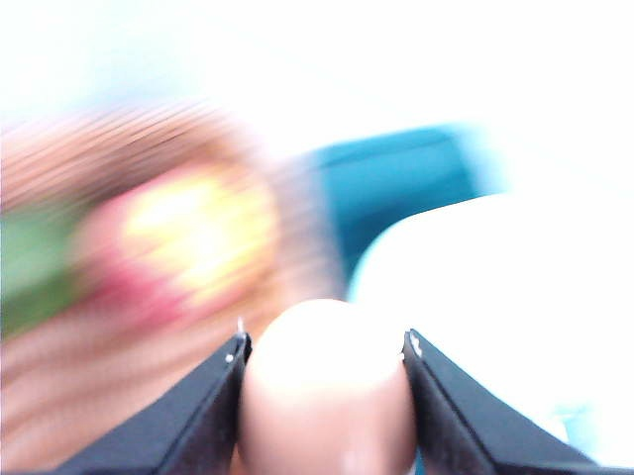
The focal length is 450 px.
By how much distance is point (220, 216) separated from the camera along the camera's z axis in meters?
0.221

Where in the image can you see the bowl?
(504, 288)

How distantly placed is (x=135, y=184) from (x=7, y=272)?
0.238ft

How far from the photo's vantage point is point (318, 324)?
107 mm

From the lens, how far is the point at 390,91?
363 millimetres

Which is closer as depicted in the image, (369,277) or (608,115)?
(369,277)

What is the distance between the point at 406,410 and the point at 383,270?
0.538 ft

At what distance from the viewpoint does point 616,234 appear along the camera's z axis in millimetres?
389

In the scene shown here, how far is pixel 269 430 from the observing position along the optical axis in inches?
3.82

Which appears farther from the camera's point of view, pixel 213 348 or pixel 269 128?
pixel 269 128

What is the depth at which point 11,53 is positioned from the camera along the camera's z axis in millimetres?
285

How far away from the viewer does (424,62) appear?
38.1 cm

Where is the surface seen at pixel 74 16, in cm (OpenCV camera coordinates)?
(-17.2, -14.9, 30.3)

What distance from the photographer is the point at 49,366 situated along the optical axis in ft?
0.737

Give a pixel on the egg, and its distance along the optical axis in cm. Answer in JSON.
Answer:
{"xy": [327, 391], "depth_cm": 9.6}

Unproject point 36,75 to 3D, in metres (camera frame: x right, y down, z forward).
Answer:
(-0.186, -0.102, 0.286)

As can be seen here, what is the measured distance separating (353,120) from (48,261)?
0.225 meters

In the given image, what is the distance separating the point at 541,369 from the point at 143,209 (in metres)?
0.247
